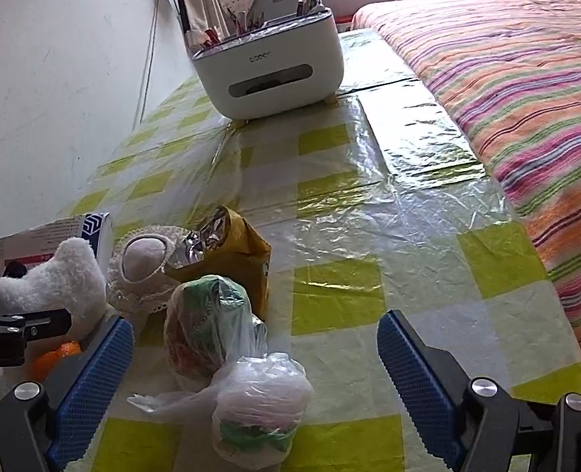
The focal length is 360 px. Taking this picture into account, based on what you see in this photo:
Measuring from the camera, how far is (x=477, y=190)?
0.250m

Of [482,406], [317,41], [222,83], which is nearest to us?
[482,406]

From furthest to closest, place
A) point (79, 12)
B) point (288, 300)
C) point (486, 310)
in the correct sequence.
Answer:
1. point (79, 12)
2. point (288, 300)
3. point (486, 310)

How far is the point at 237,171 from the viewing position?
389 mm

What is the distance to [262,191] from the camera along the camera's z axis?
340mm

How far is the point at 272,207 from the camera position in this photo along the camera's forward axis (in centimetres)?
31.5

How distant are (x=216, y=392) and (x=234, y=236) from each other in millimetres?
86

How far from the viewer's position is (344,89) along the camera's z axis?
0.499 m

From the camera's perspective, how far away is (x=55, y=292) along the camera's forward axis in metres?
0.214

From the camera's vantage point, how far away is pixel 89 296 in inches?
9.41

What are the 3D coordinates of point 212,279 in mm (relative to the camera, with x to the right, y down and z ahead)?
(-36, 21, 167)

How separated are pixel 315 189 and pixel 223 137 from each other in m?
0.225

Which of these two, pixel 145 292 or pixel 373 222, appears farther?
pixel 373 222

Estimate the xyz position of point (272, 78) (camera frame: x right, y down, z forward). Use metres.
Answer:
(-0.021, -0.202, 0.433)

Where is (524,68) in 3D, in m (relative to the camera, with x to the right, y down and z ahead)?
(0.334, -0.225, 0.384)

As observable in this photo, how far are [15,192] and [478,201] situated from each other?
788 mm

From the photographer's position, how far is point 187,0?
139.2 centimetres

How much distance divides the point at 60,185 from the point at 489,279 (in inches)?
33.56

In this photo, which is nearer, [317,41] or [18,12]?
[317,41]

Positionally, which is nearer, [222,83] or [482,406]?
[482,406]

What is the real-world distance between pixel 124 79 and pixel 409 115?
3.213 ft

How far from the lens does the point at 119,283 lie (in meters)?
0.239

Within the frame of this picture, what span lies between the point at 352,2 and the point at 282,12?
753 millimetres
